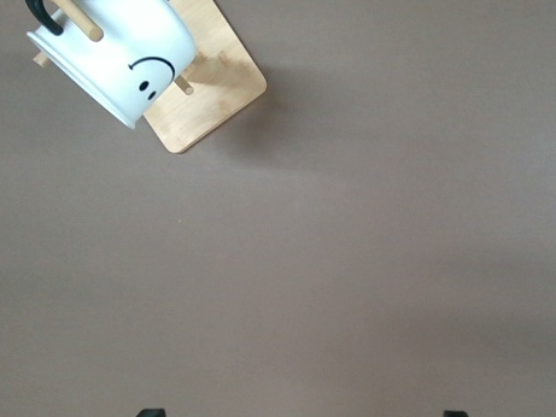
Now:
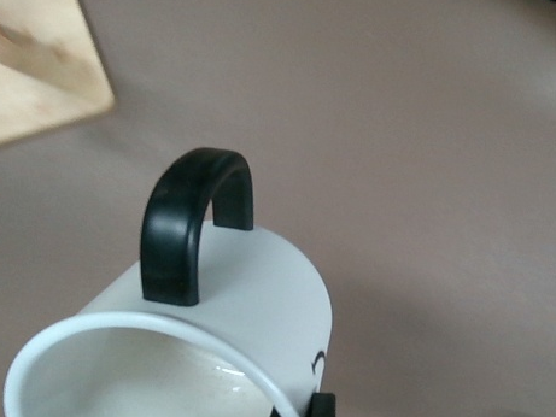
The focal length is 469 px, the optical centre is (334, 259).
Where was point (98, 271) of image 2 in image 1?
[284, 213]
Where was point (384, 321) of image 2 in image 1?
[505, 196]
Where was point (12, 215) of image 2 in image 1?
[219, 188]
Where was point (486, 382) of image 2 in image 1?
out of view
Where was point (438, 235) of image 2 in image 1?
[534, 115]
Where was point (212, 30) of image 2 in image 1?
[318, 11]
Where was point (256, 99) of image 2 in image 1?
[363, 52]
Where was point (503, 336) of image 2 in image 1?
out of view
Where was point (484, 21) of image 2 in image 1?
out of view
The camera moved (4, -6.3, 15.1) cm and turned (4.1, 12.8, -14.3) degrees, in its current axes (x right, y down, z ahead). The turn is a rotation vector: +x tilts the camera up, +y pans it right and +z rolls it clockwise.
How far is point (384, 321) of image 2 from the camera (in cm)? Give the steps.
In image 1: (505, 196)
Lens distortion: small
Corrected for the turn = (505, 196) rotated by (-4.1, -12.8, 14.3) degrees = (399, 261)
Shift in y = 261 - 321 = -60 px
Pixels from centre = 261 - 259 = 2 px
Depth = (focal length * move down - pixels from centre * move ahead) / shift = (469 * (-6.3) - 2 * 15.1) / (-60) = (-2954.7 - 30.2) / (-60) = -2984.9 / (-60) = 49.7 cm
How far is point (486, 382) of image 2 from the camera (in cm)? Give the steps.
In image 1: out of view, so can't triangulate
Depth ~ 52.0 cm
